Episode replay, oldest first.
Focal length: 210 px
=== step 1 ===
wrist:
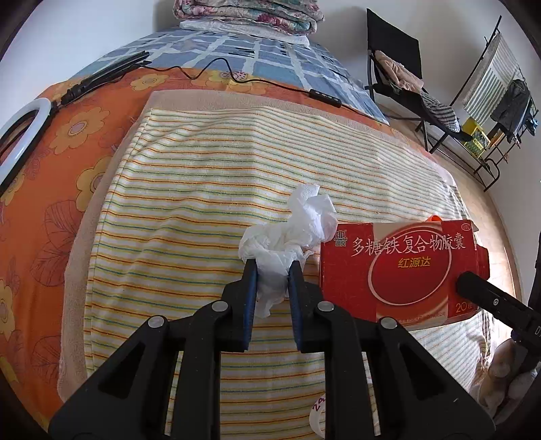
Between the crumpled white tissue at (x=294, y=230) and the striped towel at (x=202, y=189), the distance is 8 cm.
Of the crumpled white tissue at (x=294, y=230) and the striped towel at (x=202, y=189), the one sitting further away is the striped towel.
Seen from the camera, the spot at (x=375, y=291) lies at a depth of 12 cm.
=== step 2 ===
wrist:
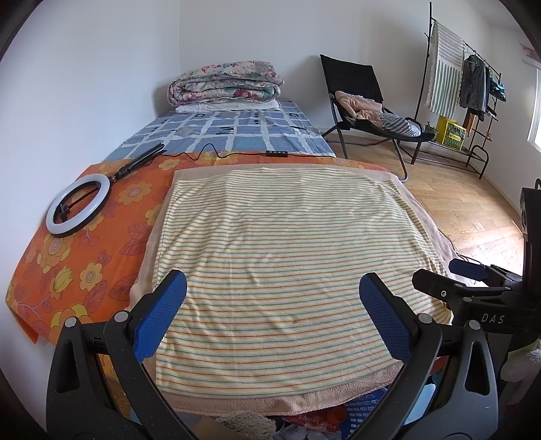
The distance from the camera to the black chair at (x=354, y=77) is 136 cm.
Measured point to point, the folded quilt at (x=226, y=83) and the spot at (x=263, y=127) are 49 cm apart.
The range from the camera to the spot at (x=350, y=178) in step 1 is 22 cm.
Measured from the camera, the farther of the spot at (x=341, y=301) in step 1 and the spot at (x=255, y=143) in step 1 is the spot at (x=255, y=143) in step 1.
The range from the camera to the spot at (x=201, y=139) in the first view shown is 19 cm.
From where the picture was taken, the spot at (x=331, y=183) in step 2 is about 50 cm away.
